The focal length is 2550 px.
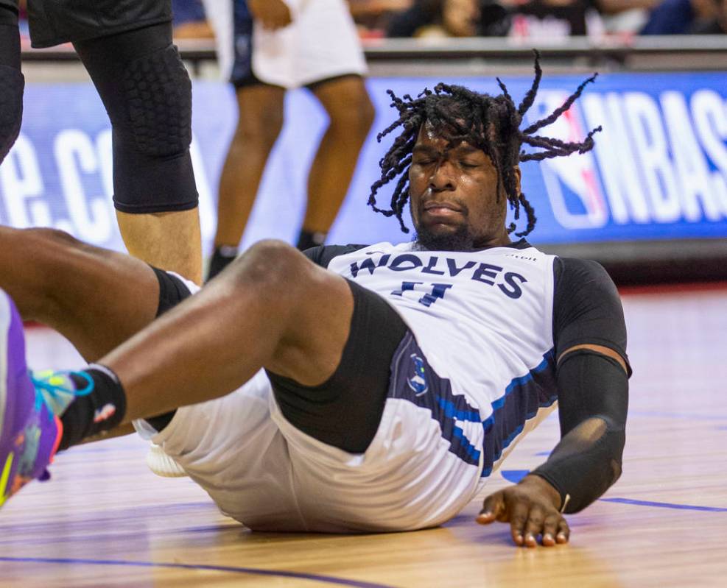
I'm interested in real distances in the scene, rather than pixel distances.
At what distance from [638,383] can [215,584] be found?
4519mm

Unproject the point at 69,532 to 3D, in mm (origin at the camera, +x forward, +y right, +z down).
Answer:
(4020, -464, 377)

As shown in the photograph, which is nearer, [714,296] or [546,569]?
[546,569]

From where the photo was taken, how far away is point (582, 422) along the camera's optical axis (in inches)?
146

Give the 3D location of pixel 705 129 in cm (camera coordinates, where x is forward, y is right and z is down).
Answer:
(1403, 188, -90)

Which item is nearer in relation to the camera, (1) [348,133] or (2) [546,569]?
(2) [546,569]

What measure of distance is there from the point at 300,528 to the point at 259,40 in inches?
219

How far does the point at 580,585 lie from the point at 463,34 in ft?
39.6

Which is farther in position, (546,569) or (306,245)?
(306,245)

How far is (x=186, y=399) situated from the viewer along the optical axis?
3.20m

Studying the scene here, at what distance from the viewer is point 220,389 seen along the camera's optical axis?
326 cm

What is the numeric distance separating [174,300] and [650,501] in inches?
37.2

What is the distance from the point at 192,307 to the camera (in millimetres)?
3189

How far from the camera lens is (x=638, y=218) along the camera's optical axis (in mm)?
13758

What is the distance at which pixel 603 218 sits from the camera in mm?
13539

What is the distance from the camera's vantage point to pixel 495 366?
4.02m

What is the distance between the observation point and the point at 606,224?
533 inches

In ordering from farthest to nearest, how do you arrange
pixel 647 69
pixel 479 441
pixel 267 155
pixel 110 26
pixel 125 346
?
1. pixel 647 69
2. pixel 267 155
3. pixel 110 26
4. pixel 479 441
5. pixel 125 346

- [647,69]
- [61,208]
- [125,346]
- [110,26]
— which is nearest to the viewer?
[125,346]

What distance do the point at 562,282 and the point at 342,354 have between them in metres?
0.87

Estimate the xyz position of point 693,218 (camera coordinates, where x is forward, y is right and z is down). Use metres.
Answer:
(13.98, 1.81, -0.42)

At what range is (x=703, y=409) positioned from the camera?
638cm

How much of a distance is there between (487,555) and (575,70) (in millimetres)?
10416
